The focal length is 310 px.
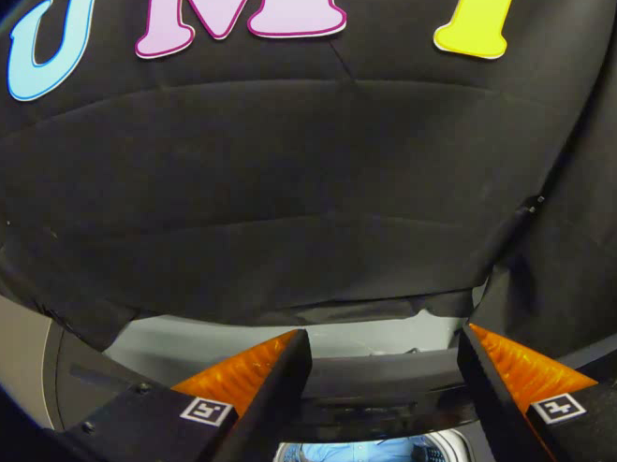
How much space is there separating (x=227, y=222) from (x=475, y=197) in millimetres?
587

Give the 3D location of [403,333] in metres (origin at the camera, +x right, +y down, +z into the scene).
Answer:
(0.323, 0.433, 1.021)

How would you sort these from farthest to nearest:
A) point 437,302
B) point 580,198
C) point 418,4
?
point 437,302 > point 580,198 > point 418,4

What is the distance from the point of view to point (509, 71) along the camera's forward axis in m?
0.41

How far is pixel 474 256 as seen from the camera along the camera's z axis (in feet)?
2.75

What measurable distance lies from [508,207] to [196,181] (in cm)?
76.3

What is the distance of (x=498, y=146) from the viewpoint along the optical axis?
0.54 metres

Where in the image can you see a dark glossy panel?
(380, 392)

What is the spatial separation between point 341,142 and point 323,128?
0.155 feet

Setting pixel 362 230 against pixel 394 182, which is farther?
pixel 362 230

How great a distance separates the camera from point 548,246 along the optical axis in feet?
2.16

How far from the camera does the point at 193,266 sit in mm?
789

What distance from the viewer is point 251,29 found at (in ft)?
1.23

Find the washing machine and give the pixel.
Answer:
[80, 387]

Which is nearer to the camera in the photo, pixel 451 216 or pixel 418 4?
pixel 418 4

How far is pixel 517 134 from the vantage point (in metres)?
0.52

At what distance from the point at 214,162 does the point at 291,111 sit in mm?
186

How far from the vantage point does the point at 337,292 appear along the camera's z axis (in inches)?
36.29

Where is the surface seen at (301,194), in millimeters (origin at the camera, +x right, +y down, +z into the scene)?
(-15, -87, 635)
